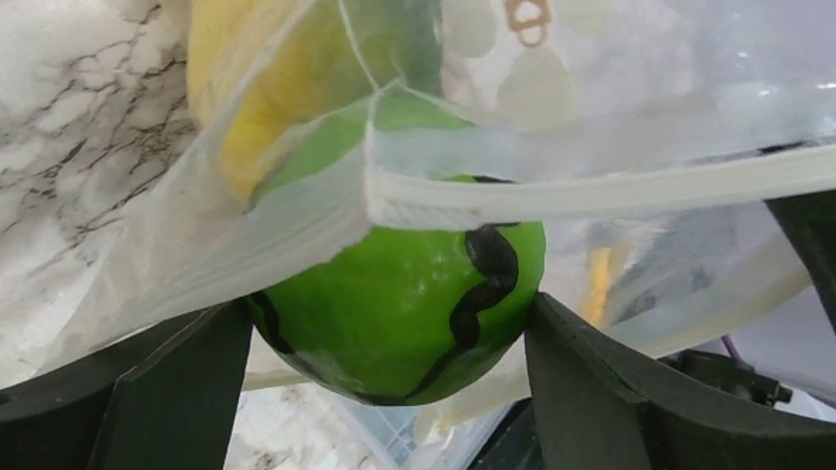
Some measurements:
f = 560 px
**Question:** camera to the green fruit @ column 401, row 321 distance pls
(1) 0.122 m
(2) 0.185 m
(3) 0.080 m
(4) 0.053 m
**Answer:** (1)

**Question:** From the jaws, how far left or right is the green fruit @ column 401, row 321?
**Answer:** right by 0.005 m

